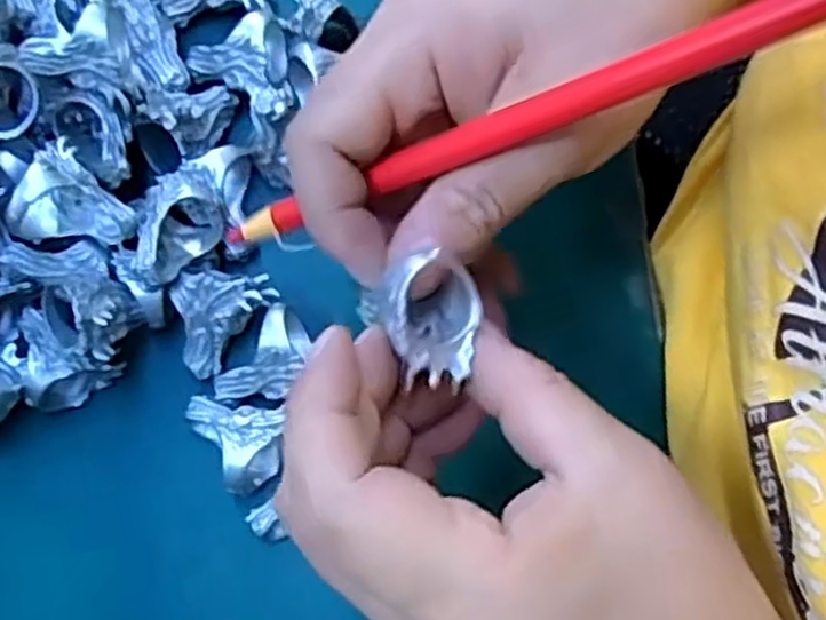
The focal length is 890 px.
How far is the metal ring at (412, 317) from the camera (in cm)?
21.6
